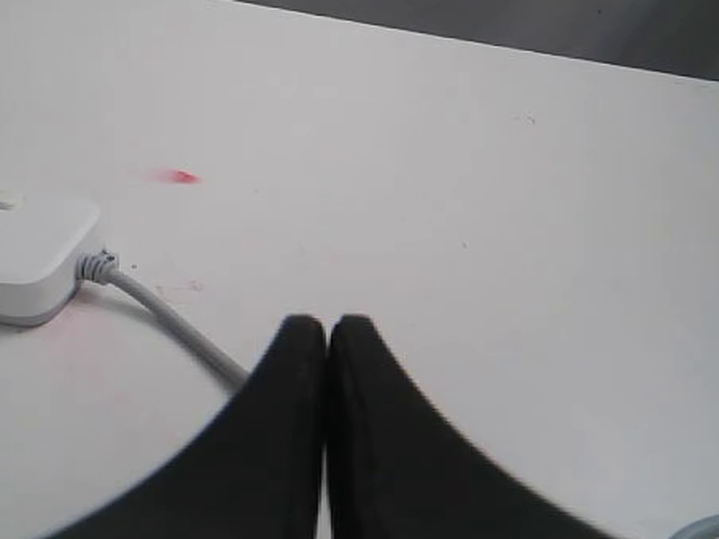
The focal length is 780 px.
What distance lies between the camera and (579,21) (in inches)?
45.94

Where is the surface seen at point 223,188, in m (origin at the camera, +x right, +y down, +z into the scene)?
(-0.082, -0.048, 0.464)

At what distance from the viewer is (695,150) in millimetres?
559

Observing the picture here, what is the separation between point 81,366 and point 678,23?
1061mm

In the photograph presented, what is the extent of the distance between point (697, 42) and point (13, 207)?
1.057 meters

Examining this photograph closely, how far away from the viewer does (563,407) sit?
0.366 m

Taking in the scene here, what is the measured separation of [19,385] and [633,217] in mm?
356

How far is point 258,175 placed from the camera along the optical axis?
1.570ft

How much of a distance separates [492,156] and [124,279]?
26.2 centimetres

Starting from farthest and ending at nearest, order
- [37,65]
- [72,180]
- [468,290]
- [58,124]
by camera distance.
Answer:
[37,65], [58,124], [72,180], [468,290]

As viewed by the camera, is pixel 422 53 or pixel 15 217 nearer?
pixel 15 217

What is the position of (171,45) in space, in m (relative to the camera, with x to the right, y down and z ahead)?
(-0.151, -0.179, 0.609)

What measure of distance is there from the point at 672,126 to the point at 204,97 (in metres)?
0.341

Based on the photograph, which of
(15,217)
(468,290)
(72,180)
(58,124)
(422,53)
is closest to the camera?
(15,217)

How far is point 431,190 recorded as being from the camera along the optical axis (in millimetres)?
487

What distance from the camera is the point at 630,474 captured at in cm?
34.4

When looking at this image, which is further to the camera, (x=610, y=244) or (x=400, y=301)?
(x=610, y=244)

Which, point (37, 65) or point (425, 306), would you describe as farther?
point (37, 65)

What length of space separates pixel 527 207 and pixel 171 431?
26.1 centimetres

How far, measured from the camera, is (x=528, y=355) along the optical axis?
38.9 cm

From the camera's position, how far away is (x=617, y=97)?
61.0 centimetres

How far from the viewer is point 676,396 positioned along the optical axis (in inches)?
14.98

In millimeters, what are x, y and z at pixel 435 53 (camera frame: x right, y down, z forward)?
(63, -180, 645)
